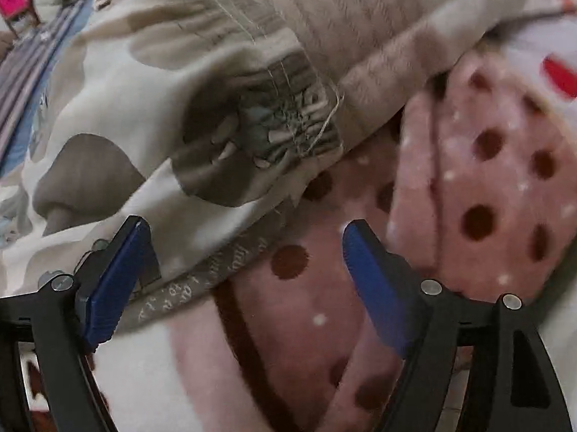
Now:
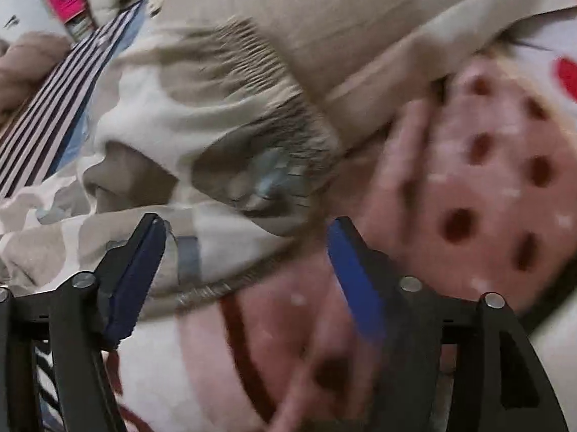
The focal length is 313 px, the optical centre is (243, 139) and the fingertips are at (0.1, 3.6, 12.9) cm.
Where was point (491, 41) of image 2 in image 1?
[481, 38]
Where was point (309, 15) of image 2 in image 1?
out of view
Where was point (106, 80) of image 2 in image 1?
[66, 63]
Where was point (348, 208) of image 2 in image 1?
[359, 210]
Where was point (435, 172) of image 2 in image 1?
[448, 169]
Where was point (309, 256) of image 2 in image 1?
[325, 266]
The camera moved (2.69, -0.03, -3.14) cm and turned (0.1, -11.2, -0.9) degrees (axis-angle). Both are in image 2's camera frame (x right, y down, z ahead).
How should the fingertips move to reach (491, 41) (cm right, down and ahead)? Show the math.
Match in image 1: (481, 38)
Lens distortion: too large to triangulate
Estimated depth ≈ 16.1 cm
Right of the camera ≈ 17.5 cm
Down from the camera ≈ -7.0 cm
From the fingertips = (right, down, depth) − fingertips = (17.5, -7.0, 16.1) − (0.1, 3.6, 12.9) = (17.4, -10.6, 3.2) cm
Would closing now pinch that exact spot? no
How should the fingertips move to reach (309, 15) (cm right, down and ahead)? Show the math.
Match in image 1: out of view, so can't triangulate
Estimated depth ≈ 17.9 cm
Right of the camera ≈ 4.1 cm
Down from the camera ≈ -7.6 cm
From the fingertips = (right, down, depth) − fingertips = (4.1, -7.6, 17.9) − (0.1, 3.6, 12.9) = (4.0, -11.2, 5.0) cm
Would closing now pinch that exact spot? no
